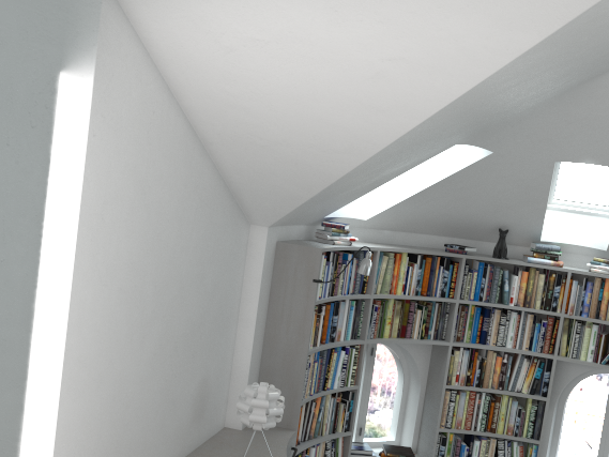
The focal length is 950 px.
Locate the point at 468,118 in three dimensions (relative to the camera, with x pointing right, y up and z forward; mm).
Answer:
(927, 622, 5385)

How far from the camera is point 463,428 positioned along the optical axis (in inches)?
328

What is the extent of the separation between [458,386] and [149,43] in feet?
15.8

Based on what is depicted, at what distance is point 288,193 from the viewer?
234 inches

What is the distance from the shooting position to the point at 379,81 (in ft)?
14.3

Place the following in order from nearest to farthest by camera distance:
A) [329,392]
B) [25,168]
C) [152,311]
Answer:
[25,168] < [152,311] < [329,392]

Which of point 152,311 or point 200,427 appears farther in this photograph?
point 200,427

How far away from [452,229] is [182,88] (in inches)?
157

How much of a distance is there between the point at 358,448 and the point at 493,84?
4514mm

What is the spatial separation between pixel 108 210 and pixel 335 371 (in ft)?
11.5

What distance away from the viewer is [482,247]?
8.51 metres

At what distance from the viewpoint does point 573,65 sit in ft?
16.8

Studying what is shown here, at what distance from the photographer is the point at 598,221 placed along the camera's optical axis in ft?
27.1

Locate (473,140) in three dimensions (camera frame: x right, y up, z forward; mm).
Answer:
(1206, 624, 6775)

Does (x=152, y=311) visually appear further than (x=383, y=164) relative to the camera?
No

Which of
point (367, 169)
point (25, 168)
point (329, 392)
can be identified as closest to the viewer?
point (25, 168)

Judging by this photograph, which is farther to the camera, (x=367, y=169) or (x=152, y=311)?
(x=367, y=169)

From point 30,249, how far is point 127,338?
857 millimetres

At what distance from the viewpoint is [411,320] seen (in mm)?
8082

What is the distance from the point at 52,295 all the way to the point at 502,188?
4469mm

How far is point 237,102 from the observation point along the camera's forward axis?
490 centimetres

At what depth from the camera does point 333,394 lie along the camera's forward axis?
7.64 metres

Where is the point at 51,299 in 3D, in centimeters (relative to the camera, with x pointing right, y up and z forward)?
(-111, -31, 419)
